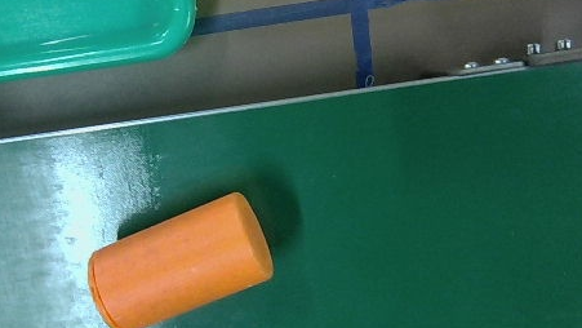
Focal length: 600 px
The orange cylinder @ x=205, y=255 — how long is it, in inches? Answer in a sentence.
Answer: The length of the orange cylinder @ x=205, y=255 is about 3.5 inches.
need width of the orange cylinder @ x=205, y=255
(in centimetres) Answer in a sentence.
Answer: The width across the orange cylinder @ x=205, y=255 works out to 4.6 centimetres.
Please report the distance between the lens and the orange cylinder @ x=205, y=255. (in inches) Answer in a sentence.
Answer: The camera is separated from the orange cylinder @ x=205, y=255 by 11.3 inches.
